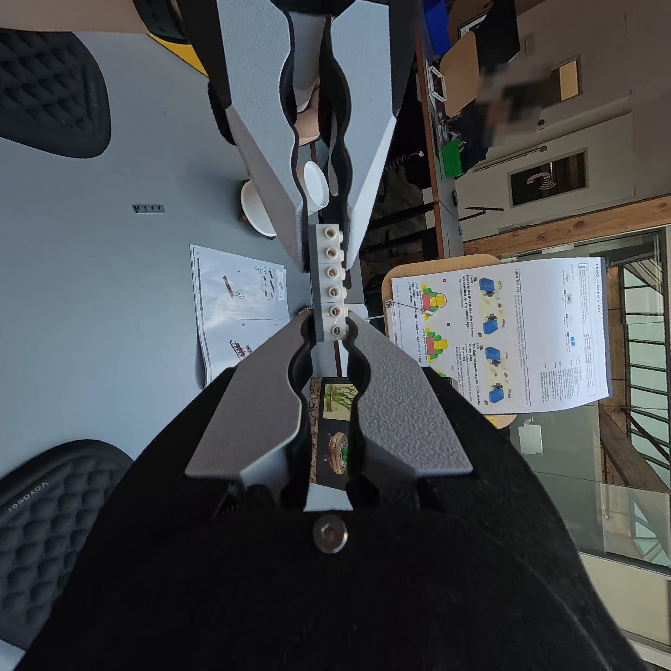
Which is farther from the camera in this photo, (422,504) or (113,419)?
(113,419)

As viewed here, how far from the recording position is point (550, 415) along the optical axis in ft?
11.978

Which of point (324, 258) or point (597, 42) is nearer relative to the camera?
point (324, 258)

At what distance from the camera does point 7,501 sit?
215 mm

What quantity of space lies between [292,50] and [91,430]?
340 mm

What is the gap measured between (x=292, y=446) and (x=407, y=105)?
2.314m

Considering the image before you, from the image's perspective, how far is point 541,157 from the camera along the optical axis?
147.32 inches

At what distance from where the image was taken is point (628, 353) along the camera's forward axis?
3.445 metres

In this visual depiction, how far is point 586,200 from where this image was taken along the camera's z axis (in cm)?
358.6

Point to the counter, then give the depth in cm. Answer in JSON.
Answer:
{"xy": [88, 291], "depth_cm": 27.9}

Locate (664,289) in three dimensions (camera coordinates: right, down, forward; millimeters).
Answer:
(3369, -481, 2924)

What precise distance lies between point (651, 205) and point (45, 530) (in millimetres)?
3174

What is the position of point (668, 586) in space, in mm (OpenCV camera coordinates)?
(3795, 2861, 3242)

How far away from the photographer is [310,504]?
1.755 feet

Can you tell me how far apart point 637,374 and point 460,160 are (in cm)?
349.5

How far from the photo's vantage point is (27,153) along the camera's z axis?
0.250 meters

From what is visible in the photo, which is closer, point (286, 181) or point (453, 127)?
point (286, 181)

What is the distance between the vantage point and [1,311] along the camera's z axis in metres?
0.231
